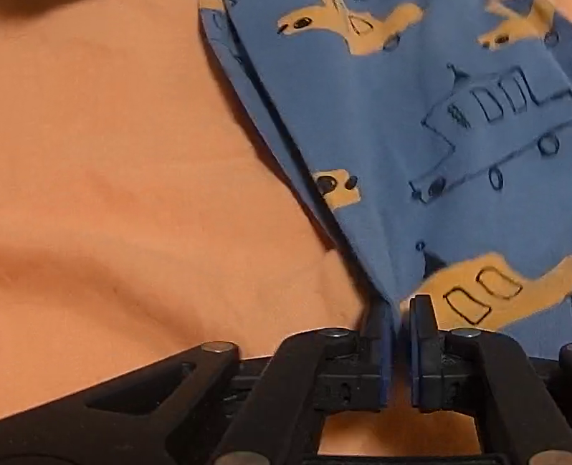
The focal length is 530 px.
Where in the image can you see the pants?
(466, 118)

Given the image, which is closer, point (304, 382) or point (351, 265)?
point (304, 382)

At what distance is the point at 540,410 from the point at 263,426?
38 millimetres

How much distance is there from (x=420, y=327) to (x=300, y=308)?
0.044m

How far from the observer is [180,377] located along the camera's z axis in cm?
9.0

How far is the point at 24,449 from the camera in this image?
0.061m

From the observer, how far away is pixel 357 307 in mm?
148

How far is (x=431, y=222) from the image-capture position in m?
0.155

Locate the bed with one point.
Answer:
(36, 154)

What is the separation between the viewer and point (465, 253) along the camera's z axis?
147 millimetres

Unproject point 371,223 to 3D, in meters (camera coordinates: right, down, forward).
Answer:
(0.024, -0.003, 0.148)

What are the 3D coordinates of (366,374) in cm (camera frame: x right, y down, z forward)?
(1.4, 2.7, 9.8)

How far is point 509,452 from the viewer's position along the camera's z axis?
5.9 centimetres

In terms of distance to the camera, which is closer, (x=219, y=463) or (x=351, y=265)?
(x=219, y=463)

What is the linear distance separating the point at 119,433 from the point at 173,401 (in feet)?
0.038

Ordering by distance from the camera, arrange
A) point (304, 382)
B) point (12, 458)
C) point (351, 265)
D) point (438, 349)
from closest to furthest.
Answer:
point (12, 458) → point (304, 382) → point (438, 349) → point (351, 265)

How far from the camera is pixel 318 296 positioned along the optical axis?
0.149 meters

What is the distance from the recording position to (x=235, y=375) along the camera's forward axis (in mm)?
96
